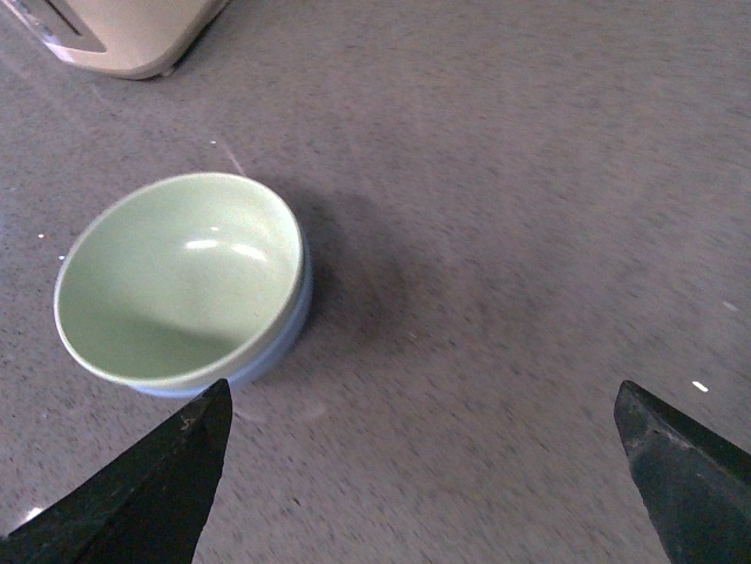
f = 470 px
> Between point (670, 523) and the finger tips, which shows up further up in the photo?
In the photo, the finger tips appear further up.
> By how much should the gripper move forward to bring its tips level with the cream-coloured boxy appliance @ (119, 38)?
36.6 cm ahead.
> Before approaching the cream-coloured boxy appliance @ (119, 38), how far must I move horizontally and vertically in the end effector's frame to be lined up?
It's 22.6 cm left and 5.6 cm up.
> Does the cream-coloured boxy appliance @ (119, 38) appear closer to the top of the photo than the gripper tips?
Yes.
